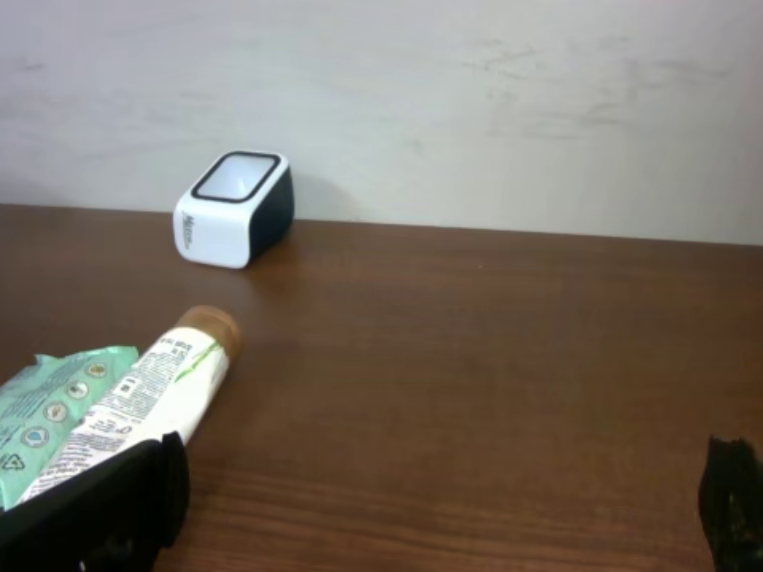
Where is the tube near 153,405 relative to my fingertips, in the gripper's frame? It's 16.3 cm left, 11.8 cm down and 17.1 cm forward.
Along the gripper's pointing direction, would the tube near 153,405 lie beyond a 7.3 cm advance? yes
